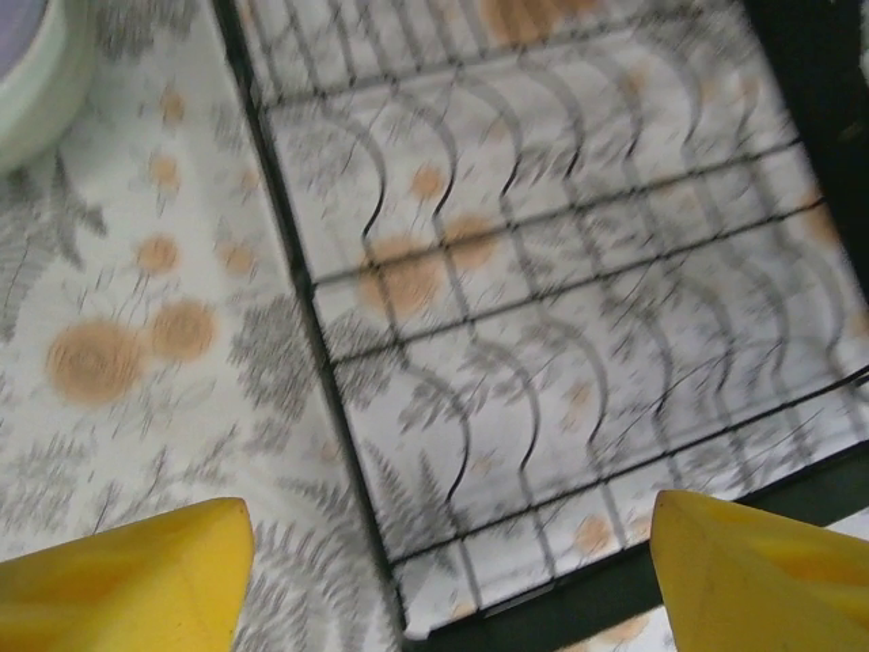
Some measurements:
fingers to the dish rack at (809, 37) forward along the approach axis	24.4 cm
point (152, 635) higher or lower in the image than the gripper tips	Lower
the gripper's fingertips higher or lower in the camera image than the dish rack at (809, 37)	Lower
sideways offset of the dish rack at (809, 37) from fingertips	Right: 19.1 cm
